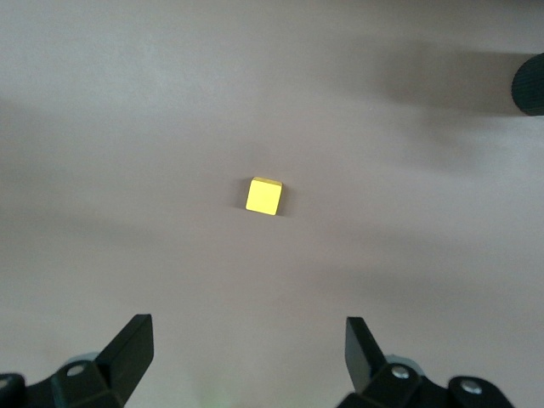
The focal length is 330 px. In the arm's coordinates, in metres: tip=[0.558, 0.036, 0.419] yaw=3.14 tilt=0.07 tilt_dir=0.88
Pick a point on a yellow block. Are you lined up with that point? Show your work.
Yellow block: pixel (265, 191)
Going straight down, the gripper lands at: (275, 203)
Error right in the image: about -0.016 m
Error up in the image: about 0.019 m
Image right, in the arm's axes = (cos(yaw), sin(yaw)) = (cos(3.14), sin(3.14)) = (-1.000, 0.002)
Image up, in the arm's axes = (-sin(yaw), cos(yaw)) = (-0.002, -1.000)
Move = error right * image right + error up * image up = -0.016 * (-1.000, 0.002) + 0.019 * (-0.002, -1.000) = (0.016, -0.019) m
Goal = tip + move = (0.558, 0.036) + (0.016, -0.019) = (0.574, 0.017) m
Distance to move = sqrt(0.016^2 + (-0.019)^2) = 0.025 m
Lined up (within 0.02 m)? 0.025 >= 0.02, so no
